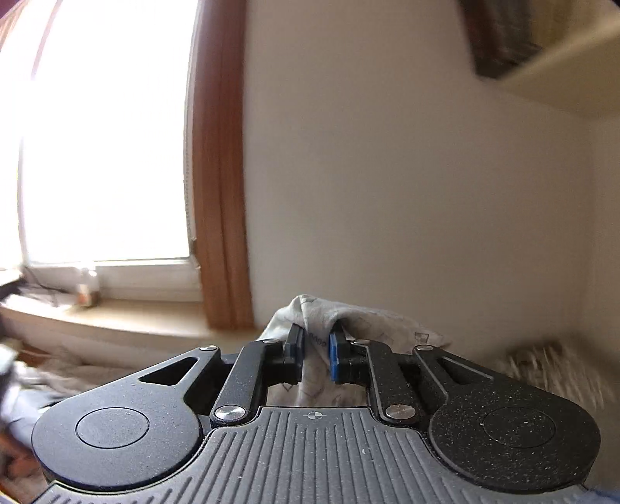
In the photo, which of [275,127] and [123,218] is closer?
[275,127]

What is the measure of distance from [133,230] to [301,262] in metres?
0.392

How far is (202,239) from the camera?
364 mm

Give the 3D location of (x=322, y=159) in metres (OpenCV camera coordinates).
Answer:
(0.004, -0.126, 0.351)

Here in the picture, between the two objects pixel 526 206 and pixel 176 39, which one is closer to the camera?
pixel 526 206

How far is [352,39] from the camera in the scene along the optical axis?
1.045 feet

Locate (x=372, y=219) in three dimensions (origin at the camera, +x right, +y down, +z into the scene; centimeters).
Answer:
(6.9, -5.2, 36.4)

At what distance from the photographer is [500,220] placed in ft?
1.181

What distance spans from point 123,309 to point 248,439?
497mm

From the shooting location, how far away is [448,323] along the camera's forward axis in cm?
38.6

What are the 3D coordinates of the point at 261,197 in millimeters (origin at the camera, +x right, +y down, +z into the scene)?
(-74, -79, 359)

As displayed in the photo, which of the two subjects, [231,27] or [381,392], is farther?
[231,27]

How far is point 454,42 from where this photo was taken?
0.311 meters

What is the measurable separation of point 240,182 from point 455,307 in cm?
34.2

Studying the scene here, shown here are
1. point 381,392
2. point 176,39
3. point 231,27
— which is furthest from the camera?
point 176,39

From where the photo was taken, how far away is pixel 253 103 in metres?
0.335

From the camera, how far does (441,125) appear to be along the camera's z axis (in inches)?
13.34

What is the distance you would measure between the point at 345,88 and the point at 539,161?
32.1 cm

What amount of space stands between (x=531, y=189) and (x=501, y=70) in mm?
186

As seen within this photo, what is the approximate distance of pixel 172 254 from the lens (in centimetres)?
49.2

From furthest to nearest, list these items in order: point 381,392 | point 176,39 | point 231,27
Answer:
point 176,39, point 231,27, point 381,392

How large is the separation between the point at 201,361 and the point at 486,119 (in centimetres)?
44.5

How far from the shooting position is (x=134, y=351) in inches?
15.40
